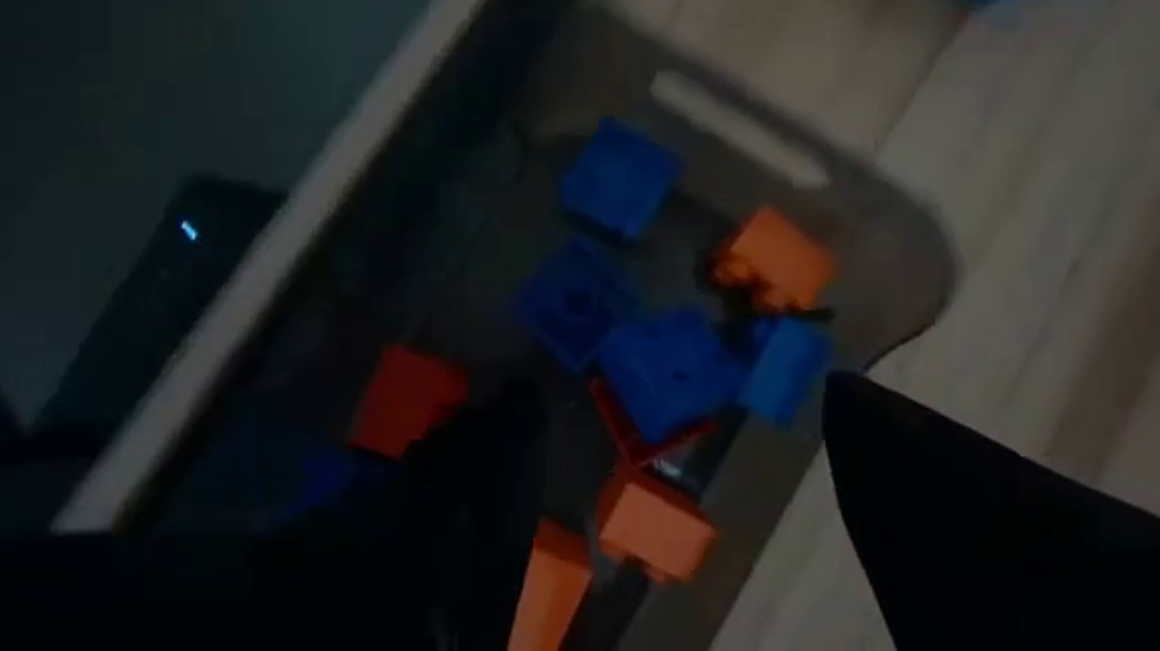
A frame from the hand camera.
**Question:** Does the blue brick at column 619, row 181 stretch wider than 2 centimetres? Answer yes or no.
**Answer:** yes

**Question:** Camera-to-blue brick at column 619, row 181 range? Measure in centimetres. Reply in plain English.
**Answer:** Seen from the camera, the blue brick at column 619, row 181 lies at a depth of 21.7 centimetres.

